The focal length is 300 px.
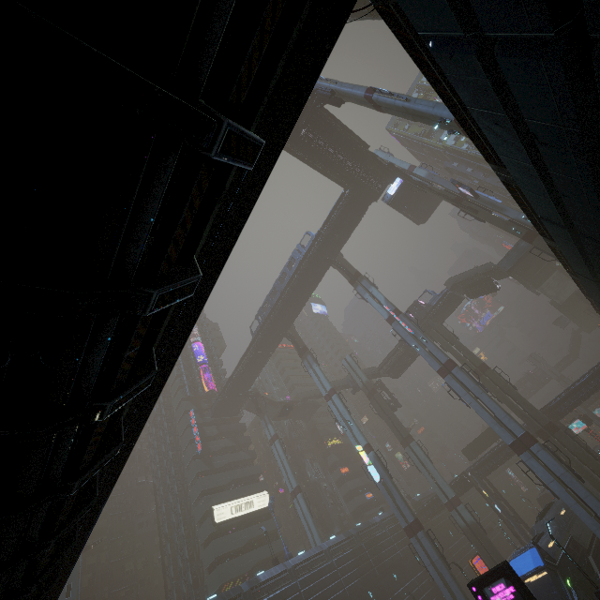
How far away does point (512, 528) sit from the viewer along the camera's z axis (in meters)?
40.6

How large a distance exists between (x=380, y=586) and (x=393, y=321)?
33838mm

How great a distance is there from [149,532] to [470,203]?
8158 cm

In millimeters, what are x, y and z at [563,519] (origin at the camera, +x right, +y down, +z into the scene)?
(24040, 20026, 27328)

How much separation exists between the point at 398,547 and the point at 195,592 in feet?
95.4

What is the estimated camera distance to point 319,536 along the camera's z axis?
42.0 m

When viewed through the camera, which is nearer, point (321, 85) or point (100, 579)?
point (321, 85)

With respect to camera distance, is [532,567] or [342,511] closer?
[532,567]

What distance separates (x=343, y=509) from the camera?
194 ft

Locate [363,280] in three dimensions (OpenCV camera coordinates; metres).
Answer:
(9.24, -2.81, 43.81)

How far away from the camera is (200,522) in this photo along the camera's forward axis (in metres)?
47.0

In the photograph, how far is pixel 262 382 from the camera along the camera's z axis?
3063 inches

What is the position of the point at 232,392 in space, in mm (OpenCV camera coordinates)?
(-12829, 17430, 56625)

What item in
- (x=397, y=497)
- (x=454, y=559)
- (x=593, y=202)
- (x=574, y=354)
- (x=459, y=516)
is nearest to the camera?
(x=593, y=202)

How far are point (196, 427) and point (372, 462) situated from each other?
105 feet

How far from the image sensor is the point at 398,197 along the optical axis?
4434 cm

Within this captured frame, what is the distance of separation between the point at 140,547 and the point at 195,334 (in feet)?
145

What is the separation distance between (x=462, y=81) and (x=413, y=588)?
5658 cm

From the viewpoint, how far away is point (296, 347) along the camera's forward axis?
168 feet

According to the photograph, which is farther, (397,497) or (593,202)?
(397,497)

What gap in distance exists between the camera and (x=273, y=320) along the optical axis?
49469 mm

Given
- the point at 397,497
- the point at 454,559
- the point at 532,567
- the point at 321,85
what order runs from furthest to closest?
the point at 454,559 > the point at 397,497 > the point at 321,85 > the point at 532,567

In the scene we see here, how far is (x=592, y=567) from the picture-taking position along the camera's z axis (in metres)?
22.9
